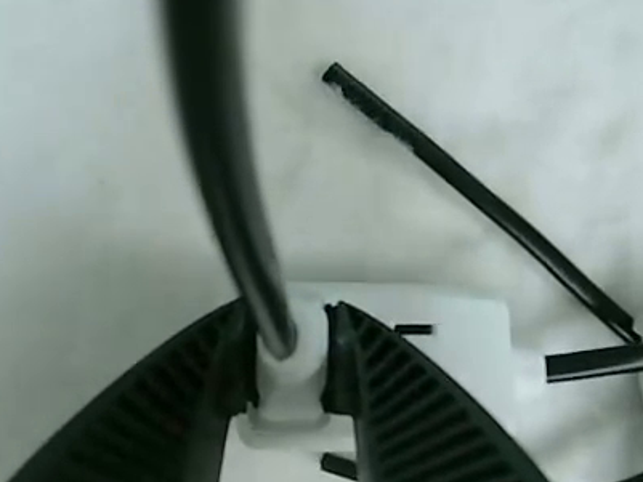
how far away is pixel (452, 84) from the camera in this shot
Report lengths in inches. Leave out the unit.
5.6

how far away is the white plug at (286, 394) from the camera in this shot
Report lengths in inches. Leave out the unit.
4.9

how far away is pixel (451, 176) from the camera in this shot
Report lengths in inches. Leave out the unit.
5.5

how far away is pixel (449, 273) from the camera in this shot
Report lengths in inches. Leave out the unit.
5.6

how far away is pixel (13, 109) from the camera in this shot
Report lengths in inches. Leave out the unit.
5.4

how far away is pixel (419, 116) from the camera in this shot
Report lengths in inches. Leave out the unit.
5.6

